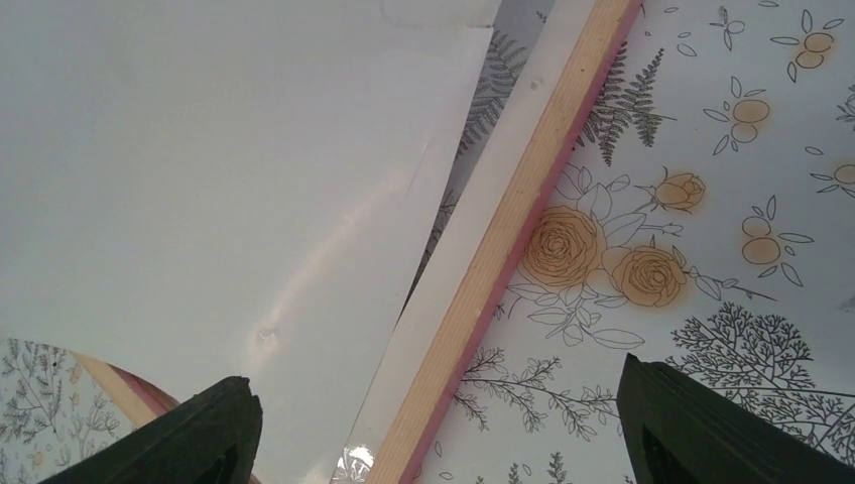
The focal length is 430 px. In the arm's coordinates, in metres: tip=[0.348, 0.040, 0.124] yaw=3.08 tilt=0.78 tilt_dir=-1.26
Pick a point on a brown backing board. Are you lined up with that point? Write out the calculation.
Brown backing board: at (461, 330)
Spot straight below the gripper: (526, 381)
Gap right in the picture ~ -0.025 m
Gap up in the picture ~ 0.023 m
Picture right, in the arm's axes = (cos(yaw), sin(yaw)) = (cos(3.08), sin(3.08)) = (-0.998, 0.062)
Picture up, in the arm's axes = (-sin(yaw), cos(yaw)) = (-0.062, -0.998)
Move = gap right * picture right + gap up * picture up = -0.025 * (-0.998, 0.062) + 0.023 * (-0.062, -0.998) = (0.024, -0.025) m
New position = tip + move = (0.348, 0.040) + (0.024, -0.025) = (0.372, 0.015) m
Length of the move = sqrt(0.024**2 + (-0.025)**2) = 0.035 m
Lined up (within 0.02 m)? 0.035 >= 0.02, so no
